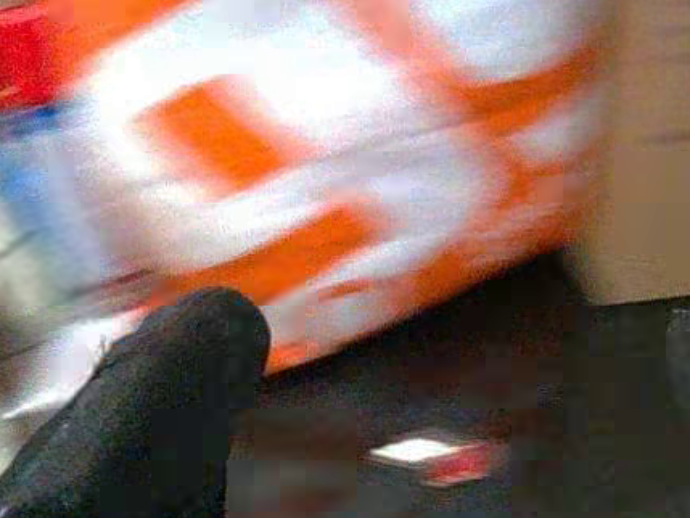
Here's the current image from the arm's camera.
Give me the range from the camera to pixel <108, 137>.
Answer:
Roughly 0.364 m.
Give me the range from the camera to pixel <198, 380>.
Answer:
Roughly 0.080 m.
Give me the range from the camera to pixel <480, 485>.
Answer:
Roughly 0.366 m.
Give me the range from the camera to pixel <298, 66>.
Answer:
Roughly 0.344 m.
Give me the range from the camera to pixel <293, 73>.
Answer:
Roughly 0.345 m.
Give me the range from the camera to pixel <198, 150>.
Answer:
Roughly 0.357 m.
